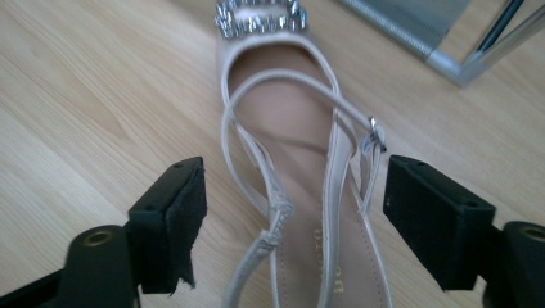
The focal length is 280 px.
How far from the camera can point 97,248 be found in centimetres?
6.1

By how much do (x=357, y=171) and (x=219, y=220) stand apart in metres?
0.10

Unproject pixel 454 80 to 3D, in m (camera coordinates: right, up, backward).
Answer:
(0.137, 0.055, -0.208)

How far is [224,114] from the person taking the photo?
196mm

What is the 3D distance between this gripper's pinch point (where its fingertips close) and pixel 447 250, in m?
0.06

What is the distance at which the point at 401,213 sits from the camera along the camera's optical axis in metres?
0.09

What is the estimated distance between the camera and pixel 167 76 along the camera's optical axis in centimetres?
20.6

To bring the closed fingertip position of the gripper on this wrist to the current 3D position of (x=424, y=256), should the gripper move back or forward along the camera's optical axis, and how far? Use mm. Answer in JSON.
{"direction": "back", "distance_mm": 33}

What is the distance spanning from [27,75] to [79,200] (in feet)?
0.34

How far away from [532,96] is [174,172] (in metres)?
0.26

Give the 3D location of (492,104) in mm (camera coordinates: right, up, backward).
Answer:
(166, 37, -208)

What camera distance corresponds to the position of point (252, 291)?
0.18 meters

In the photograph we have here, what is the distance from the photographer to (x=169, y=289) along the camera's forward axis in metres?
0.07

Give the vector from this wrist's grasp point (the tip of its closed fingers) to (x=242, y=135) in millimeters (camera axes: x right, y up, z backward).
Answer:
(-29, 19, -76)

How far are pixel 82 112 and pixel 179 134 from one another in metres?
0.07

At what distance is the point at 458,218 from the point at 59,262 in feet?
0.72

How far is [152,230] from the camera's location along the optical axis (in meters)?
0.07

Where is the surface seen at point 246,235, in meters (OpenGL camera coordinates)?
(-0.017, -0.054, -0.183)

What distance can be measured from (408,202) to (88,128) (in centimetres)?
20.6

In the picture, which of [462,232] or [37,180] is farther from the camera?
[37,180]

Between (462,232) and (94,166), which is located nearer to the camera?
(462,232)

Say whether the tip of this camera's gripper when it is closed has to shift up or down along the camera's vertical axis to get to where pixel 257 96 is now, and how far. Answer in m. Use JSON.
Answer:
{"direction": "up", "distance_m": 0.046}

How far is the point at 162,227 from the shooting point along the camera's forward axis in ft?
0.21

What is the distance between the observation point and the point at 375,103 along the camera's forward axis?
206 millimetres
